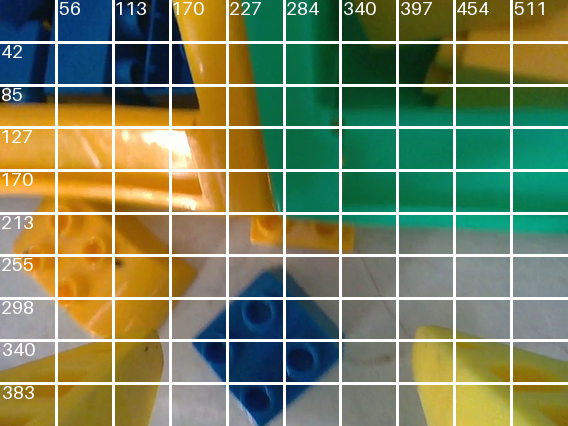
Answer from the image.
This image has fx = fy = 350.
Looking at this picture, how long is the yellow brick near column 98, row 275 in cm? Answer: Around 5.7 centimetres.
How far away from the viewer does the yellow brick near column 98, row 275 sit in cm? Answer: Around 10.9 centimetres.
